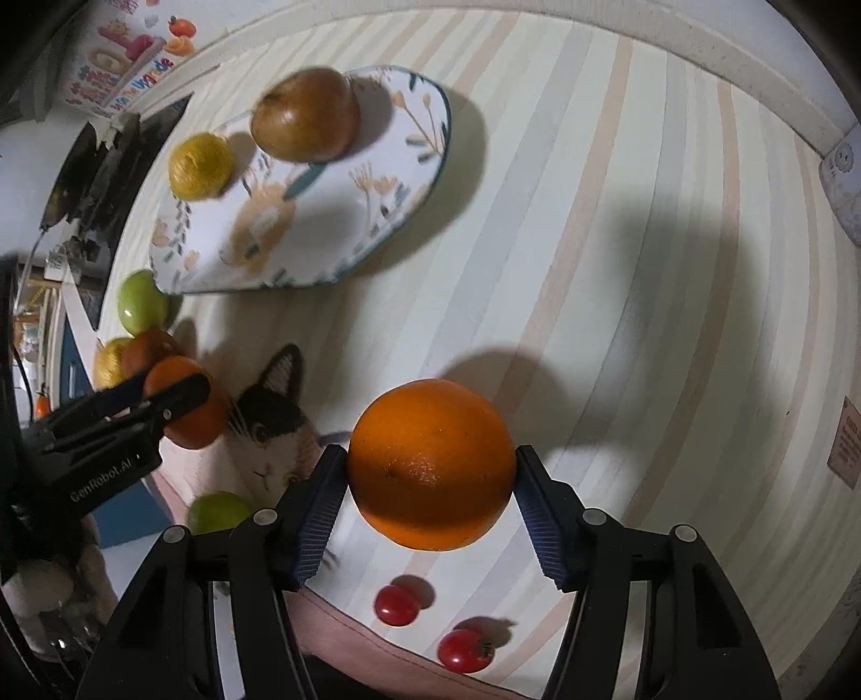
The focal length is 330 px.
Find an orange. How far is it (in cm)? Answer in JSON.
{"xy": [431, 450], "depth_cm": 9.6}
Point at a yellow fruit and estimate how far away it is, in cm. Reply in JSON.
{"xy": [202, 161], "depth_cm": 16.4}
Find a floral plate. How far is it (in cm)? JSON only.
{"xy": [291, 224], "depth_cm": 17.9}
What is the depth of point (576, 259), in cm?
14.0
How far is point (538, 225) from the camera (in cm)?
14.5
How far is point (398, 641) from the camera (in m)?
0.159
